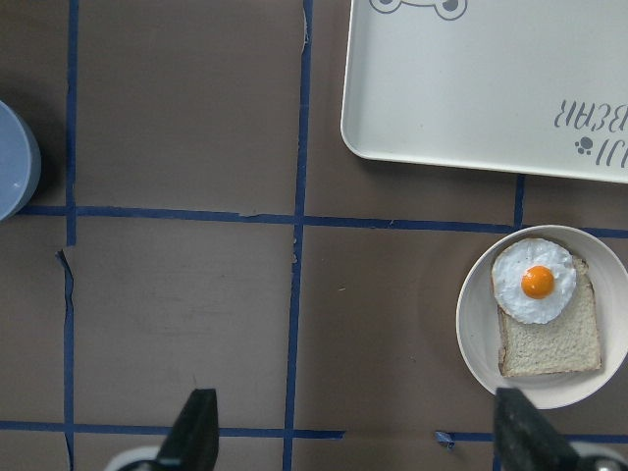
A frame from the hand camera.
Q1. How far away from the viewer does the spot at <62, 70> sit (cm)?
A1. about 47.1cm

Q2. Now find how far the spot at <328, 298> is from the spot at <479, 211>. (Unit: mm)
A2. about 192mm

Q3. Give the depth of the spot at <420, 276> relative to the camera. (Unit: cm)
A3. about 50.2cm

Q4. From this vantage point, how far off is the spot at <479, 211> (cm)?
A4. about 50.0cm

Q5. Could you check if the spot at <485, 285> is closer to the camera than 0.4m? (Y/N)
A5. N

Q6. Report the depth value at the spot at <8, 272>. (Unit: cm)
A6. about 48.4cm

